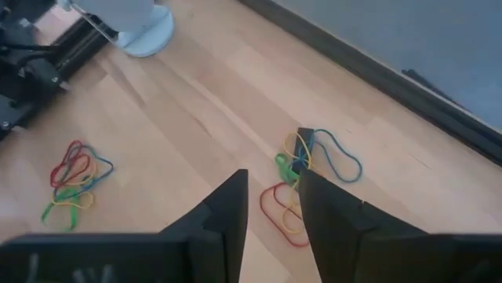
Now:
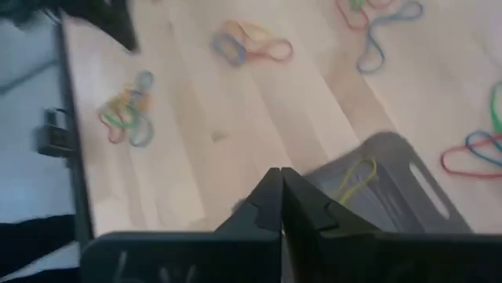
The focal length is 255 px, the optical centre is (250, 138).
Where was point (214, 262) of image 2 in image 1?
on the gripper
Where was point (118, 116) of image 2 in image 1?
out of view
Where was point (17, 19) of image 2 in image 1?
out of view
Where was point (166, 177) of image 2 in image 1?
out of view
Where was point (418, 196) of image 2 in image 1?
out of view
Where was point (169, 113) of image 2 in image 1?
out of view
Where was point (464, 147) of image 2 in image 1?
out of view
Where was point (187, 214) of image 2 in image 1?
out of view
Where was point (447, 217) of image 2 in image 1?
out of view
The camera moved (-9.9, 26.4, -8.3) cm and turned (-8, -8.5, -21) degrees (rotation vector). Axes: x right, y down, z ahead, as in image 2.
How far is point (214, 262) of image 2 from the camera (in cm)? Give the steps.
Match in image 1: it moves with the camera, so can't triangulate
Depth by eye ≈ 3.4 cm
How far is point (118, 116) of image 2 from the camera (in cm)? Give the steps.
Match in image 1: out of view, so can't triangulate
Depth by eye ≈ 44.6 cm
